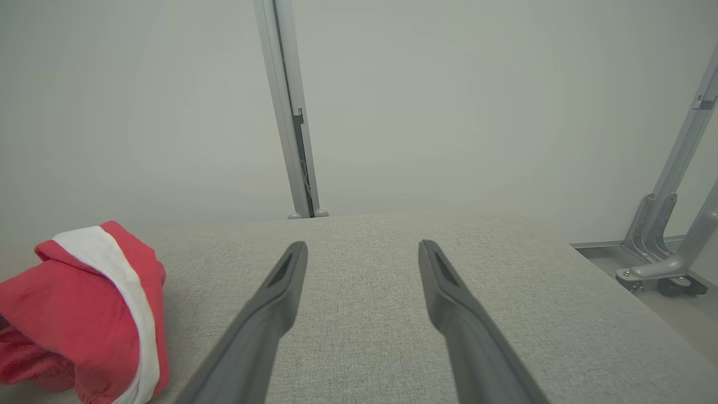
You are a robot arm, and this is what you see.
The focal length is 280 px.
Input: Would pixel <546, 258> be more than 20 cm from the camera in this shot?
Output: yes
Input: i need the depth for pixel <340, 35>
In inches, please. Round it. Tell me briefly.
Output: Relative to the camera, pixel <340, 35> sits at a depth of 23 in.
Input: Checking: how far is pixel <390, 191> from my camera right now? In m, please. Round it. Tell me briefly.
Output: The z-distance from the camera to pixel <390, 191> is 0.75 m.
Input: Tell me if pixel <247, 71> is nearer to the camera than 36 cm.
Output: no
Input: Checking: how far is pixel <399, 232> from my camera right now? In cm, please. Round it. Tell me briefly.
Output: Relative to the camera, pixel <399, 232> sits at a depth of 39 cm.
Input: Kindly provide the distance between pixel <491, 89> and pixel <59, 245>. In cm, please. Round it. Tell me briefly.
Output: Going straight from pixel <491, 89> to pixel <59, 245> covers 77 cm.
